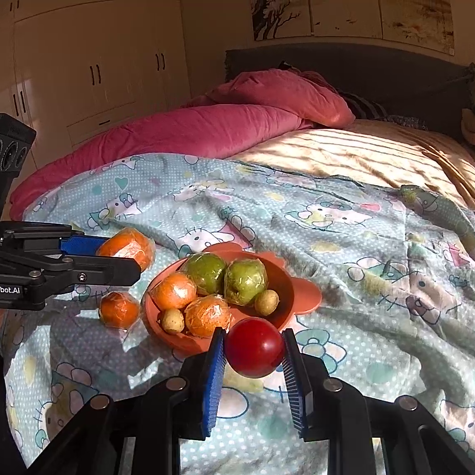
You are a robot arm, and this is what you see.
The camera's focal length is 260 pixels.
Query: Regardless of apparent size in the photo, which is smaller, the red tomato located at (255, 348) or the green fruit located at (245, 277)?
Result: the red tomato
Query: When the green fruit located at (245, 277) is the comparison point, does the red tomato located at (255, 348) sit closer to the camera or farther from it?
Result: closer
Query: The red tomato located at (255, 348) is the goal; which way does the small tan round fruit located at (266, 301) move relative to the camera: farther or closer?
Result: closer
